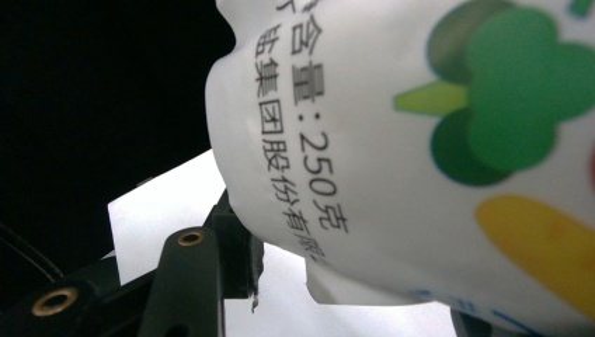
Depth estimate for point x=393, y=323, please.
Roughly 0.151 meters.
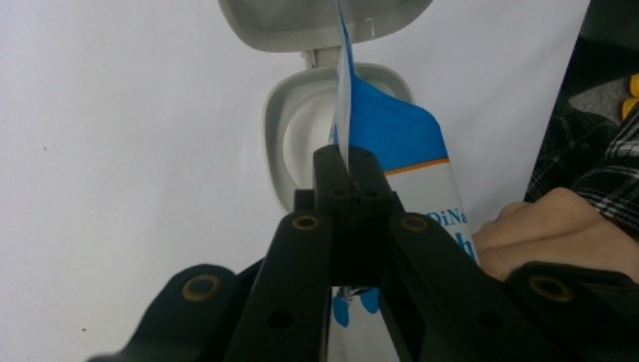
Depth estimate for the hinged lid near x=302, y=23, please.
Roughly 0.134 meters.
